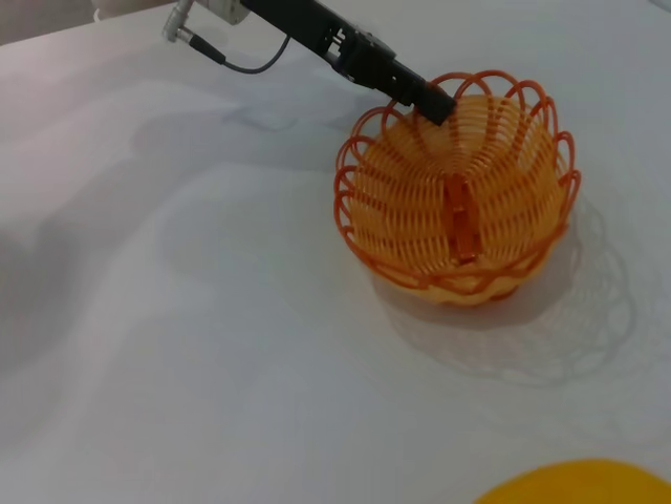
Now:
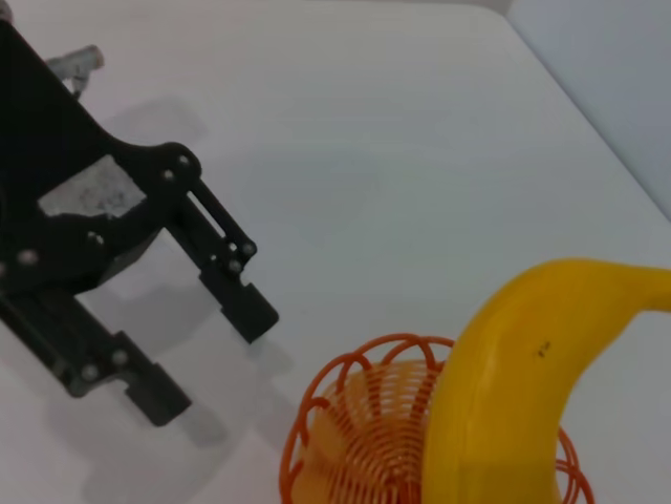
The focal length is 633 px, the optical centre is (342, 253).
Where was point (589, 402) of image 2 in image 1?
[594, 121]
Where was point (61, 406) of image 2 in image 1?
[224, 186]
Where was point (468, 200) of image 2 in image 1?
[487, 38]
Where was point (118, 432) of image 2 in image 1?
[260, 190]
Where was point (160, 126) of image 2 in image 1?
[255, 53]
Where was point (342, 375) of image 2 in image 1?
[390, 113]
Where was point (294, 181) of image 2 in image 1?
hidden
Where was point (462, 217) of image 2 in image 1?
[484, 49]
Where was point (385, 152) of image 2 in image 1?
[419, 29]
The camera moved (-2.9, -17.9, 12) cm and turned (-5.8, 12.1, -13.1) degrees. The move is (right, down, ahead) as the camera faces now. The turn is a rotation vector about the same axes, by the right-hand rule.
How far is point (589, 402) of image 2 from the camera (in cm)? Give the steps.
In image 1: (594, 121)
Lens distortion: small
Corrected for the turn = (594, 121) rotated by (5.8, -12.1, 13.1) degrees = (483, 107)
Shift in y = 107 - 402 = -295 px
Pixels from centre = 107 - 253 = -146 px
Depth = (focal length × move down - pixels from centre × move ahead) / shift = (633 × (-17.9) - (-146) × 12) / (-295) = (-11330.7 - (-1752)) / (-295) = -9578.7 / (-295) = 32.5 cm
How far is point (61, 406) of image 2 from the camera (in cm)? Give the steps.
In image 1: (224, 186)
Lens distortion: small
Corrected for the turn = (224, 186) rotated by (5.8, -12.1, 13.1) degrees = (103, 71)
Shift in y = 71 - 406 = -335 px
Pixels from centre = 71 - 253 = -182 px
Depth = (focal length × move down - pixels from centre × move ahead) / shift = (633 × (-17.9) - (-182) × 12) / (-335) = (-11330.7 - (-2184)) / (-335) = -9146.7 / (-335) = 27.3 cm
